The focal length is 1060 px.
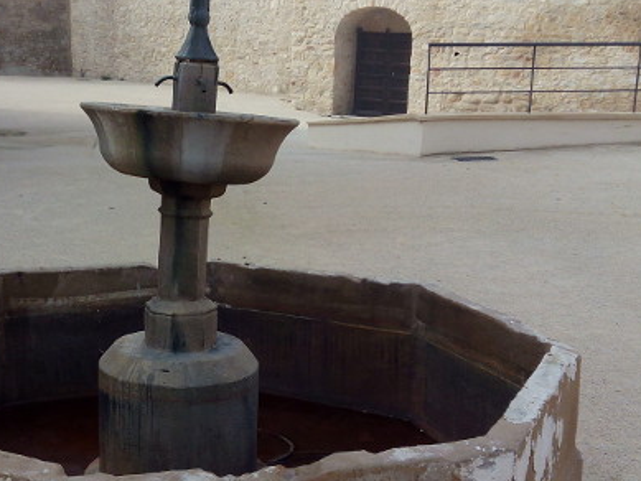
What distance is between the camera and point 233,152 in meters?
2.78

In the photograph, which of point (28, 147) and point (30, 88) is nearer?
point (28, 147)

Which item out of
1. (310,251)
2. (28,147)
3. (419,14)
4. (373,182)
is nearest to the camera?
(310,251)

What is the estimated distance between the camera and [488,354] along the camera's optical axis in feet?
11.6

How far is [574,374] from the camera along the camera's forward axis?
3053 mm

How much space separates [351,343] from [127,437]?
1.28 m

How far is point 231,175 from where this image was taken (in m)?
2.82

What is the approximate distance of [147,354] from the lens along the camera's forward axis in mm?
2987

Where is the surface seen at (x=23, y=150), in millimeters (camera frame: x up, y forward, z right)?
(1014, 11681, -3315)

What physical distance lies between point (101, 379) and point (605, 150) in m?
10.9

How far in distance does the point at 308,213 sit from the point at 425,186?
190 centimetres

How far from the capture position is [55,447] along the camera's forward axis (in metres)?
3.66

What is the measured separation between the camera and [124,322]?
4.11 metres

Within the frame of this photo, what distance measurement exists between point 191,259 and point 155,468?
60cm

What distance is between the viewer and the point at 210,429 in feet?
9.73

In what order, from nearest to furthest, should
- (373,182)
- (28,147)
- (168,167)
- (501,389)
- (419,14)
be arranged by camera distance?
1. (168,167)
2. (501,389)
3. (373,182)
4. (28,147)
5. (419,14)

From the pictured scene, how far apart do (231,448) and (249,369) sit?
235 mm

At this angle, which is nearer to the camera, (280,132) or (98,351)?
(280,132)

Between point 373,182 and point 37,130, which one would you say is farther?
point 37,130

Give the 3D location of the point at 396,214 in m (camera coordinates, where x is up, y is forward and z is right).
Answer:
(0.19, 8.42, 0.58)

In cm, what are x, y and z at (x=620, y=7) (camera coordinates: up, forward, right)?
(390, 1899, 499)

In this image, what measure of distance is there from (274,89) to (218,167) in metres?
21.6

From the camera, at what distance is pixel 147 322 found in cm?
305
